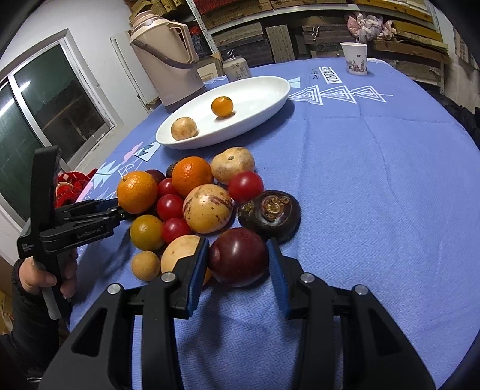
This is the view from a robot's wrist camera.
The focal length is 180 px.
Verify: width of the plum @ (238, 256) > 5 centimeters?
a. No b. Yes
a
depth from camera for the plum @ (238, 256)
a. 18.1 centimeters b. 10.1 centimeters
b
